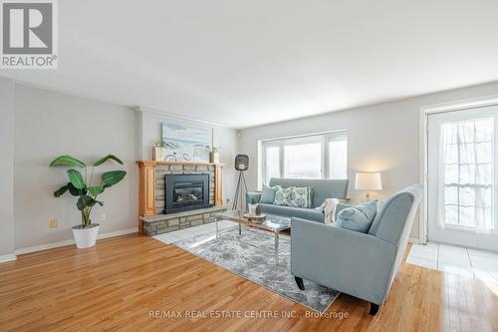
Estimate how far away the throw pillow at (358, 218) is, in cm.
180.0
